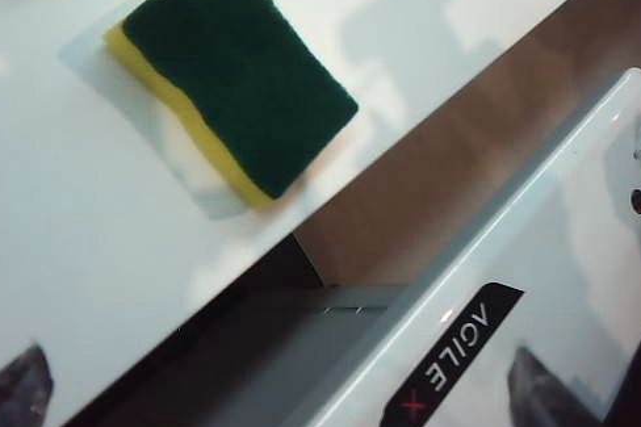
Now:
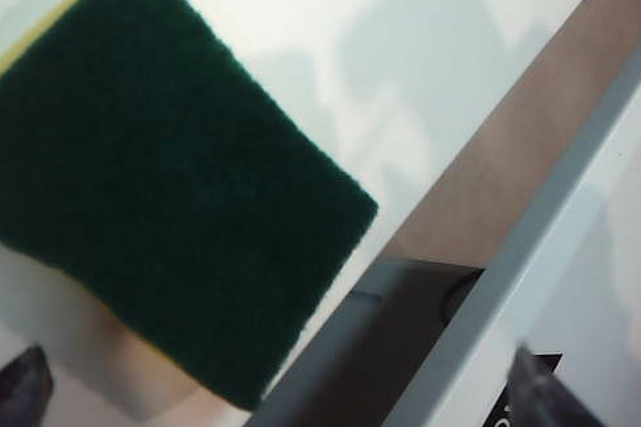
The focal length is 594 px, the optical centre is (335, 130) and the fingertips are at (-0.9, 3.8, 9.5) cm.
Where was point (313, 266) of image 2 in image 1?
[315, 129]
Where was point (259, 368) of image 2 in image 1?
[281, 176]
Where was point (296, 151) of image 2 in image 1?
[308, 62]
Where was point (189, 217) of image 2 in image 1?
[247, 83]
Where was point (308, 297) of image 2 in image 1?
[311, 146]
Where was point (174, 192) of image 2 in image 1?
[240, 68]
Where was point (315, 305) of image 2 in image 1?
[316, 154]
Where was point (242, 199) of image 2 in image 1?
[276, 82]
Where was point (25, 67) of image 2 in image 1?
out of view
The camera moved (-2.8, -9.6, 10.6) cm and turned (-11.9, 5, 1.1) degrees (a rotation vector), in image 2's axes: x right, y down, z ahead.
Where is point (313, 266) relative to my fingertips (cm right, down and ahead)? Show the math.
In image 1: (315, 129)
Lens distortion: small
Without the rotation = (315, 129) rotated by (11.9, -5, -1.1) degrees = (260, 4)
Disparity in y = 4 - 266 = -262 px
Pixels from centre = 4 - 130 = -126 px
Depth = (focal length × move down - pixels from centre × move ahead) / disparity = (594 × (-9.6) - (-126) × 10.6) / (-262) = (-5702.4 - (-1335.6)) / (-262) = -4366.8 / (-262) = 16.7 cm
Right of the camera = (x - centre x) × depth / focal length = (313 - 335) × 16.7 / 594 = -0.6 cm
Down from the camera = (y - centre y) × depth / focal length = (266 - 130) × 16.7 / 594 = 3.8 cm
From the fingertips = (right, down, depth) - fingertips = (-0.6, 3.8, 16.7) - (-0.9, 3.8, 9.5) = (0.3, 0.0, 7.2) cm
Between the fingers? no
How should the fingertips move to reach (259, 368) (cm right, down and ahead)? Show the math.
In image 1: (281, 176)
Lens distortion: small
Without the rotation = (281, 176) rotated by (11.9, -5, -1.1) degrees = (227, 53)
Disparity in y = 53 - 368 = -315 px
Pixels from centre = 53 - 130 = -77 px
Depth = (focal length × move down - pixels from centre × move ahead) / disparity = (594 × (-9.6) - (-77) × 10.6) / (-315) = (-5702.4 - (-816.2)) / (-315) = -4886.2 / (-315) = 15.5 cm
Right of the camera = (x - centre x) × depth / focal length = (259 - 335) × 15.5 / 594 = -2.0 cm
Down from the camera = (y - centre y) × depth / focal length = (368 - 130) × 15.5 / 594 = 6.2 cm
From the fingertips = (right, down, depth) - fingertips = (-2.0, 6.2, 15.5) - (-0.9, 3.8, 9.5) = (-1.1, 2.4, 6.0) cm
Between the fingers? no
